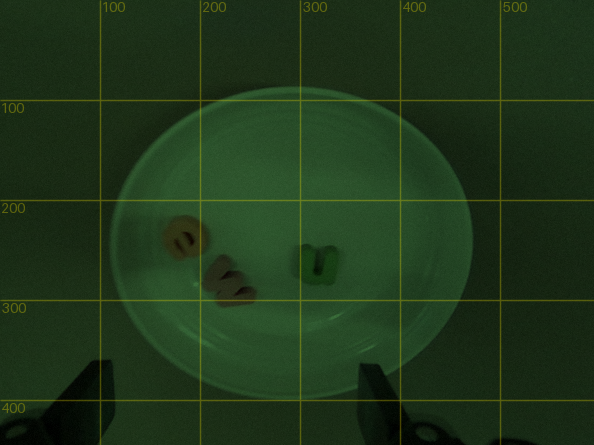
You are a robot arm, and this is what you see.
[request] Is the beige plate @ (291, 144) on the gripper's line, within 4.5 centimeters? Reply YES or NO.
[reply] NO.
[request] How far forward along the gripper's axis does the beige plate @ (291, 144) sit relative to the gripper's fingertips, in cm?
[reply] 6.9
